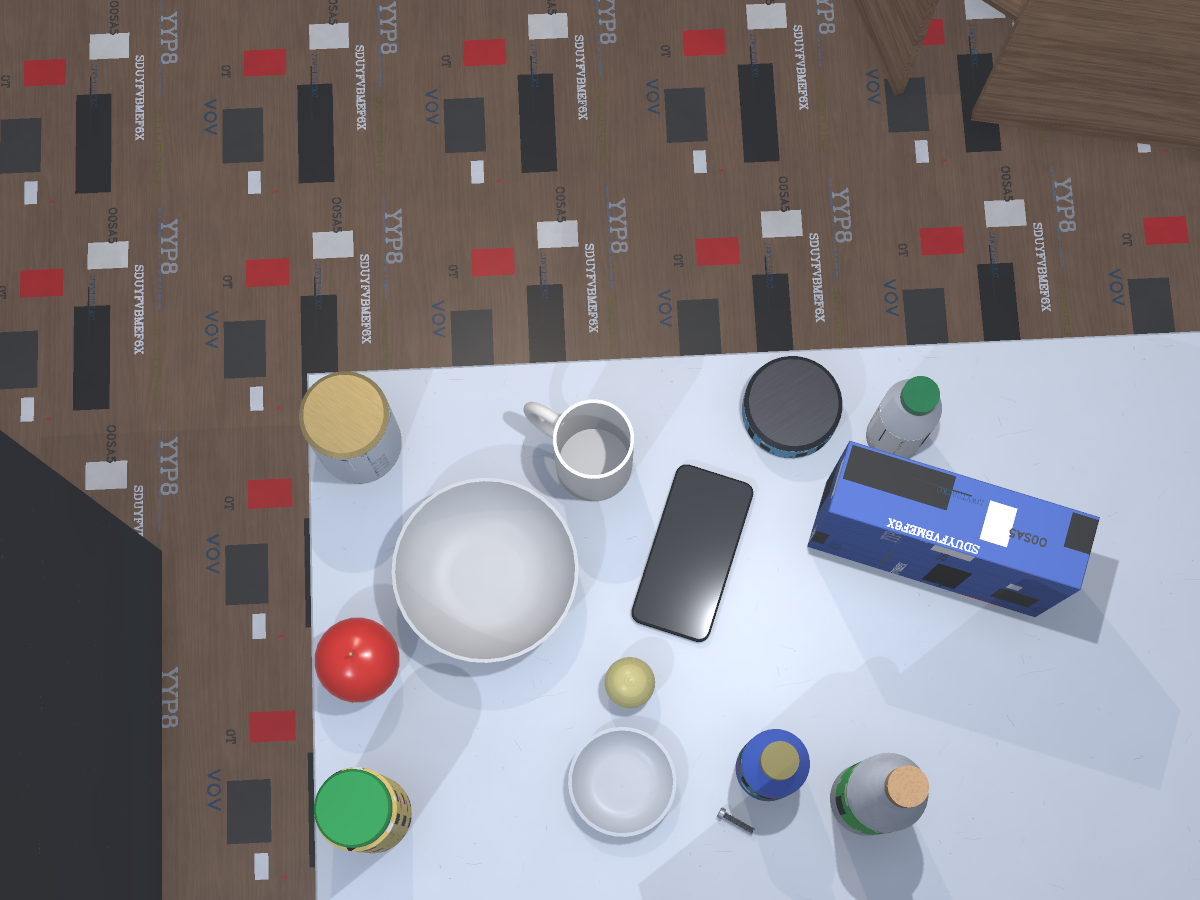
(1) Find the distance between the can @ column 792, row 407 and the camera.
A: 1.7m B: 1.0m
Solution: A
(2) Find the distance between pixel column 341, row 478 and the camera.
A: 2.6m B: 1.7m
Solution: B
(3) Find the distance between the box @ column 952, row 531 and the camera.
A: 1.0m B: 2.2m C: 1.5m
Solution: C
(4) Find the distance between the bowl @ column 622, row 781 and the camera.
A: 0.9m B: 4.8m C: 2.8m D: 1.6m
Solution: D
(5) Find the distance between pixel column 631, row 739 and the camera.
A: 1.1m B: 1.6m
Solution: B
